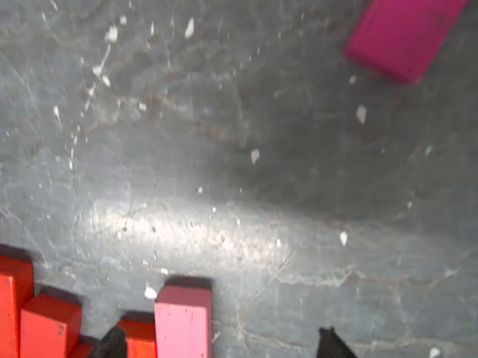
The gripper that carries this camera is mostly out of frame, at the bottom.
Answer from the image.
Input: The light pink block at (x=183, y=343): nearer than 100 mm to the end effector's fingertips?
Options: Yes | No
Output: Yes
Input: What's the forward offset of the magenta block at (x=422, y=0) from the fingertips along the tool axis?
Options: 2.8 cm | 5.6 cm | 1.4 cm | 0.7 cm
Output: 5.6 cm
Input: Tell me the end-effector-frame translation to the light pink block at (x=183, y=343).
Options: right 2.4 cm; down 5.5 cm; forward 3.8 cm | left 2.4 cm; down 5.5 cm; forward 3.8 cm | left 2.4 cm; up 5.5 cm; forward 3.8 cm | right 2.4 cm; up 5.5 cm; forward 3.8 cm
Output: left 2.4 cm; down 5.5 cm; forward 3.8 cm
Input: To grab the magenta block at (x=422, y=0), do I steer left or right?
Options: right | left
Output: right
